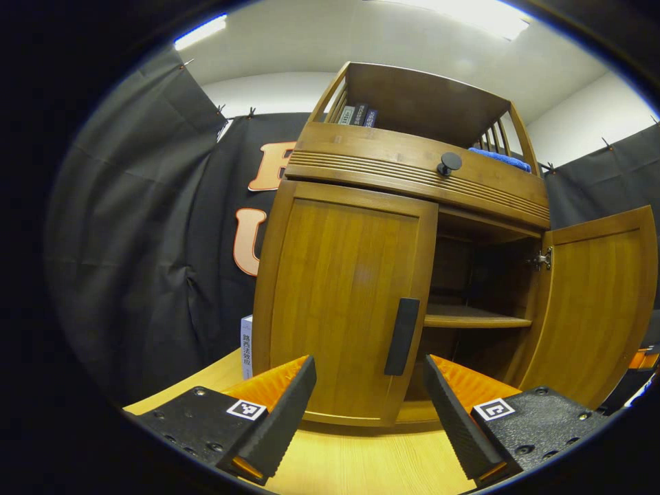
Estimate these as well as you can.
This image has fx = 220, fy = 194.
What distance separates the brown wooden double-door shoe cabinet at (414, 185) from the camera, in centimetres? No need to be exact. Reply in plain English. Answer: The distance between the lens and the brown wooden double-door shoe cabinet at (414, 185) is 30 centimetres.
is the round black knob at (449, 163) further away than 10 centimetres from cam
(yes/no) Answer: Yes.
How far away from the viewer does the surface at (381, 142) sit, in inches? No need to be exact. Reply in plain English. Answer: The estimated depth of the surface at (381, 142) from the camera is 13 inches.
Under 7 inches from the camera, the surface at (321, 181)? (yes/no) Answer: No.
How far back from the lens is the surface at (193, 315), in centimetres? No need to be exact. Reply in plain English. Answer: Looking through the camera, the surface at (193, 315) is about 88 centimetres away.
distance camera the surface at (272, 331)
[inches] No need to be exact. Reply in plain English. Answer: In this image, the depth of the surface at (272, 331) is roughly 12 inches.
